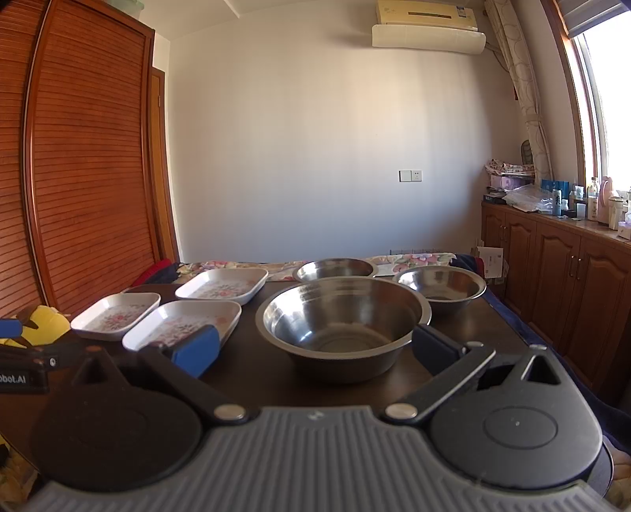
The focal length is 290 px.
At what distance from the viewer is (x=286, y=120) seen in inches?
80.17

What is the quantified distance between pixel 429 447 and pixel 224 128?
2.43m

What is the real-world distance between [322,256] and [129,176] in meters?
1.55

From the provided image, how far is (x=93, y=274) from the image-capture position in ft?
2.68

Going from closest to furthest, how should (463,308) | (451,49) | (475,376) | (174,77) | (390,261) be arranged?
(475,376)
(463,308)
(390,261)
(451,49)
(174,77)

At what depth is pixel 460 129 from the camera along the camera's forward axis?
1.92 m

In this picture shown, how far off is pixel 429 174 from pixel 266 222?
4.333 feet

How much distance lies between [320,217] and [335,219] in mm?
121

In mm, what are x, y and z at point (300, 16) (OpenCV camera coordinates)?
(-145, -2016, 1785)

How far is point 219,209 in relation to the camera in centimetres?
225.4

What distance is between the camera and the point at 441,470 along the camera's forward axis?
3.8 centimetres

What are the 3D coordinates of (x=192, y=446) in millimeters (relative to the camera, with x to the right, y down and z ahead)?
(-24, 36, 42)

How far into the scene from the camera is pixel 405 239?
2.18 metres

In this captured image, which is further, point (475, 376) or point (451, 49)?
point (451, 49)

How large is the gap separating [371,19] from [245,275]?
7.883 feet

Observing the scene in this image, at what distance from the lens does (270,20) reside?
181.2 centimetres

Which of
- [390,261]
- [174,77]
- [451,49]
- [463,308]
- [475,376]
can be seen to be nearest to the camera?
[475,376]

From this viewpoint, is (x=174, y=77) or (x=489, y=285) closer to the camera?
(x=489, y=285)

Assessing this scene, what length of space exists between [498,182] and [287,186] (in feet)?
5.25

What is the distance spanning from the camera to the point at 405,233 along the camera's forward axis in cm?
217.3

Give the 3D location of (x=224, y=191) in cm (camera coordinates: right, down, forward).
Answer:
(-75.7, -54.2, 221.3)

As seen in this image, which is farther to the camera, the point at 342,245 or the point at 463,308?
the point at 342,245

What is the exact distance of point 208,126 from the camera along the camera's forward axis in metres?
2.09
